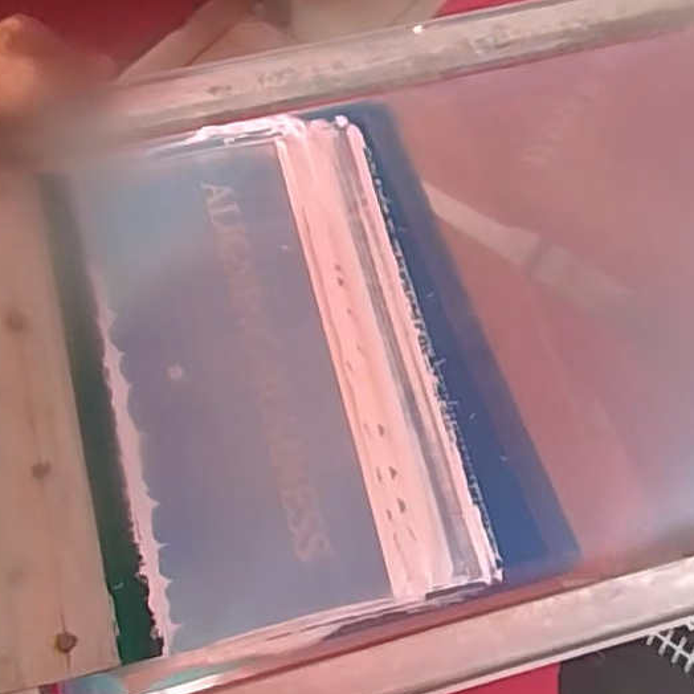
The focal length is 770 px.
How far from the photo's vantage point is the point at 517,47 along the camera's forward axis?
2.050 feet

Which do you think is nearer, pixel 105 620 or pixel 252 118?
pixel 105 620

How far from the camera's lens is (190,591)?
17.96 inches

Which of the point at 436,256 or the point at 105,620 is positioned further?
the point at 436,256

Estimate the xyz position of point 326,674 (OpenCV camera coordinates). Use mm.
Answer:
(-12, 185, 417)

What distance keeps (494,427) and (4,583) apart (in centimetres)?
31.8

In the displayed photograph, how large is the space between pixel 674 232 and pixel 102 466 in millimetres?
519

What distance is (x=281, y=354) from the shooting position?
20.74 inches

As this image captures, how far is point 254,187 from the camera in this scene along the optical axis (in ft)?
1.91

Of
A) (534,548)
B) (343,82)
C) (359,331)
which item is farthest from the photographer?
(343,82)

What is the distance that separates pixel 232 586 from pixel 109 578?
0.244 feet

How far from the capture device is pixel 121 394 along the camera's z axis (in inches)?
19.65

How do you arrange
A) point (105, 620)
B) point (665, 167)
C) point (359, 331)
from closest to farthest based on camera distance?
point (105, 620) < point (359, 331) < point (665, 167)

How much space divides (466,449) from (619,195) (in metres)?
0.33

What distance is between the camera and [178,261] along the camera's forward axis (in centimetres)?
54.2

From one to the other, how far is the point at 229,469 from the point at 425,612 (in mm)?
153

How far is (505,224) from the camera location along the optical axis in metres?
0.71

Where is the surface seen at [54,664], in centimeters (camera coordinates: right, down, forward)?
(-16.2, 17.5, 40.3)

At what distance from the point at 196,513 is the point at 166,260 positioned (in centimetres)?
18.0

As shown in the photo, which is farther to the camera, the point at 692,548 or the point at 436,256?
the point at 436,256

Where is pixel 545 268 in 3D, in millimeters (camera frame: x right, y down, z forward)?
(172, -67, 687)

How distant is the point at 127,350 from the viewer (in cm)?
51.6

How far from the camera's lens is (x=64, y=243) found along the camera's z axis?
0.52m
